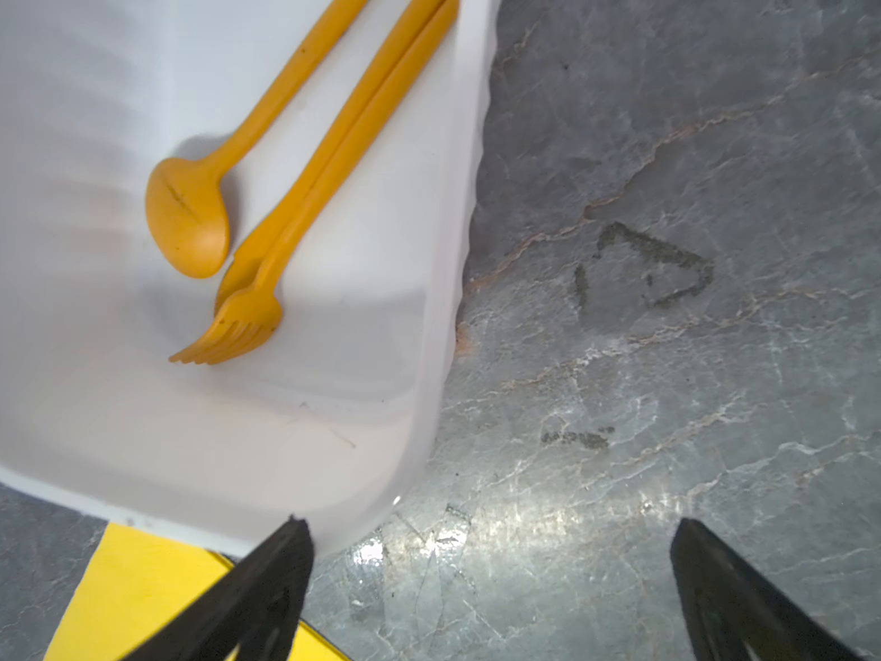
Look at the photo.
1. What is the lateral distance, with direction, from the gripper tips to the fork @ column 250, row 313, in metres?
Close to 0.094 m left.
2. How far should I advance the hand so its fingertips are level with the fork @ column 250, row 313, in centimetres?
7.6 cm from the fingertips.
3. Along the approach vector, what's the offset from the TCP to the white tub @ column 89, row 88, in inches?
That'd be 4.3 in.
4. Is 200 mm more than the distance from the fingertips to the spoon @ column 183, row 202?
yes
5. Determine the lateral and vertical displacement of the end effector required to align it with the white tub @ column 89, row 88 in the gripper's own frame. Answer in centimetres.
You'd move 15.3 cm left and 9.8 cm up.
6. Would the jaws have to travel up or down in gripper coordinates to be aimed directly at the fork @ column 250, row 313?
It's up in the gripper's frame.
